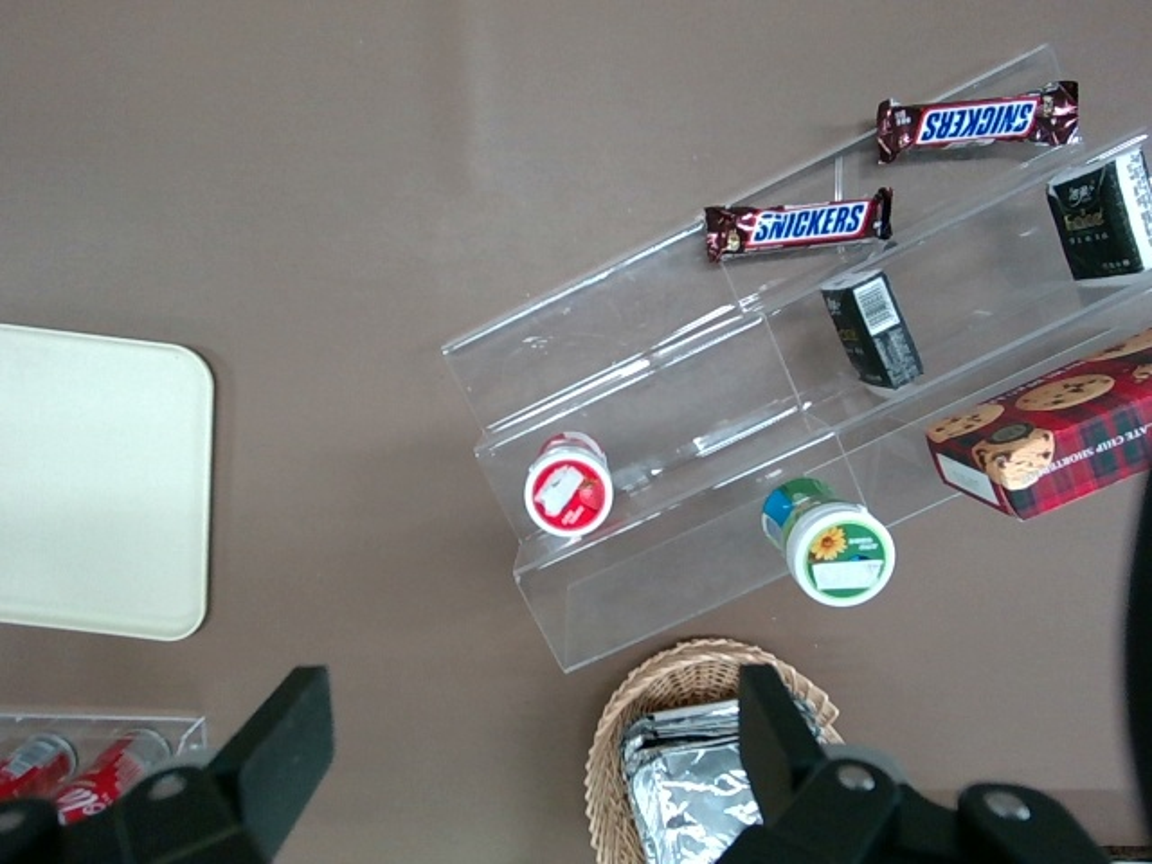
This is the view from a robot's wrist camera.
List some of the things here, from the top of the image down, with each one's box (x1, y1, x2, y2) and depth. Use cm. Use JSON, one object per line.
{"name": "clear plastic display rack", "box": [443, 135, 1152, 670], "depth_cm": 56.8}
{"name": "Snickers candy bar", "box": [706, 189, 893, 263], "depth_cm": 50.3}
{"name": "small black box", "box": [821, 270, 923, 389], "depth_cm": 44.4}
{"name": "white round container", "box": [524, 432, 614, 536], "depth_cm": 40.4}
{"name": "white round container", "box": [761, 479, 895, 607], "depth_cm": 35.6}
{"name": "wicker basket", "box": [585, 639, 842, 864], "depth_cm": 59.4}
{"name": "silver foil package", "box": [621, 700, 760, 864], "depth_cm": 52.1}

